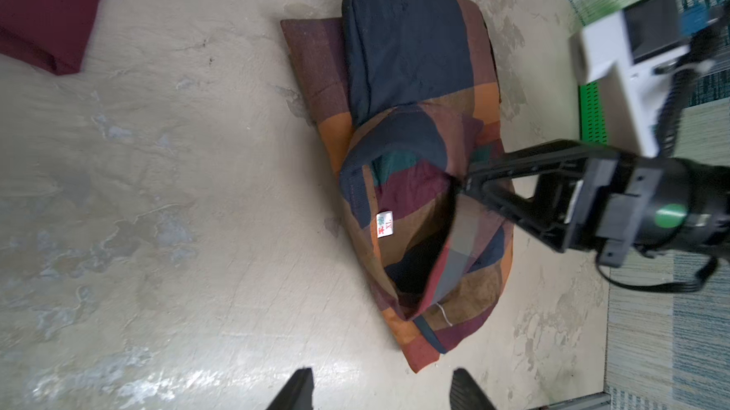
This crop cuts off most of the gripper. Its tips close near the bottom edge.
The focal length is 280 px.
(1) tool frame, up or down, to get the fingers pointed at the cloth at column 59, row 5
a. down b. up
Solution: b.
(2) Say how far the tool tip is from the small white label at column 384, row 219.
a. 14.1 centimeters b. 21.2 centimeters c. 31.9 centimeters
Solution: a.
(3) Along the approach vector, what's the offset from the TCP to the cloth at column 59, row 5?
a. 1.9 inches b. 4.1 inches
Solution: b.
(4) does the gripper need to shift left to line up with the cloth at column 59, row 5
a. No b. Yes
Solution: b.
